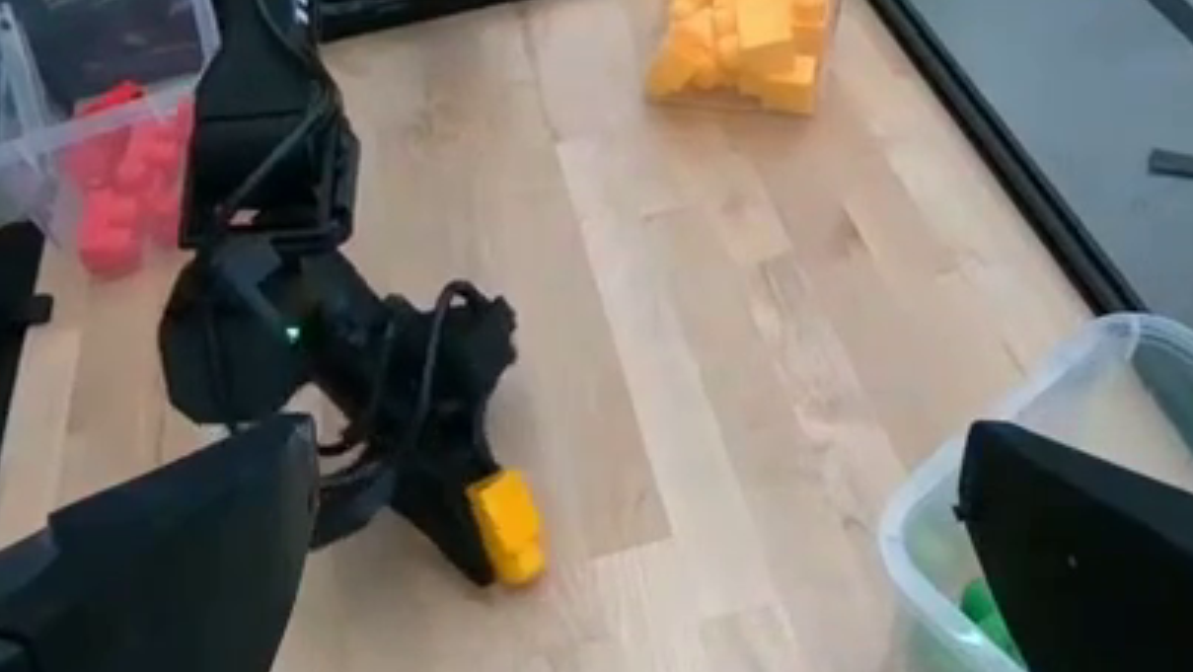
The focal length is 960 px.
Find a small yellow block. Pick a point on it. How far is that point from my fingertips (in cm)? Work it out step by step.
Where the fingertips would meet: at (653, 448), depth: about 10.9 cm
Small yellow block: at (501, 501), depth: about 51.7 cm
Ahead = object depth - fingertip depth = 51.7 - 10.9 = 40.8 cm
Right of the fingertips: about -4.3 cm
Down from the fingertips: about 9.8 cm
Distance = sqrt(ahead^2 + right^2 + down^2) = sqrt(40.8^2 + (-4.3)^2 + 9.8^2) = 42.2 cm
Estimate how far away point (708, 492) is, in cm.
56.2
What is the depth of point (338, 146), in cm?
46.6
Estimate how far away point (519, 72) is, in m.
0.838
